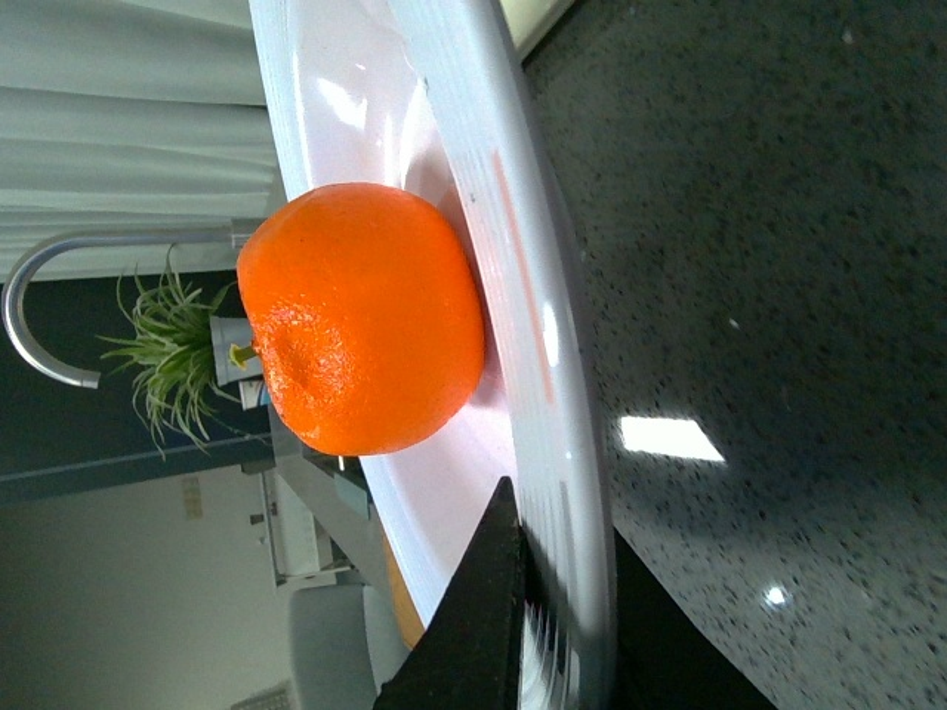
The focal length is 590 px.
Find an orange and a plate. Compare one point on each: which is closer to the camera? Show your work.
Orange: at (357, 281), depth ≈ 12.4 cm
Plate: at (352, 107), depth ≈ 17.0 cm
Depths: 12.4 < 17.0
Answer: orange
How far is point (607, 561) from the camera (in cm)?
6.5
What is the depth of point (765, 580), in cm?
17.7
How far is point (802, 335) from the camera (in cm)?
15.6
